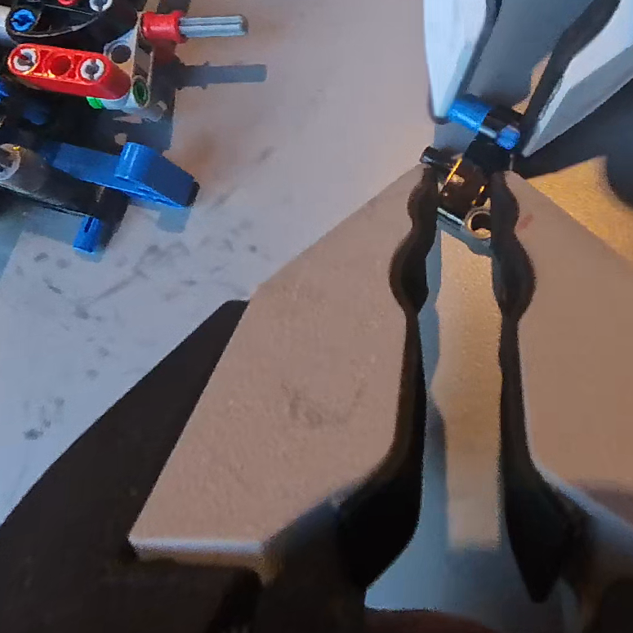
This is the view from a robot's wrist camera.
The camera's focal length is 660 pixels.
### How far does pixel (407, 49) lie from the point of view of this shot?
About 15.8 centimetres.

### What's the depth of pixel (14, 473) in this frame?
About 17.3 centimetres.

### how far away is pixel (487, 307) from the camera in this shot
About 14.5 centimetres.

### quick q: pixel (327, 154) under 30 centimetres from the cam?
Yes.

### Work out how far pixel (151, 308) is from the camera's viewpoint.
About 16.9 centimetres.

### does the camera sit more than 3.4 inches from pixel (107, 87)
Yes.

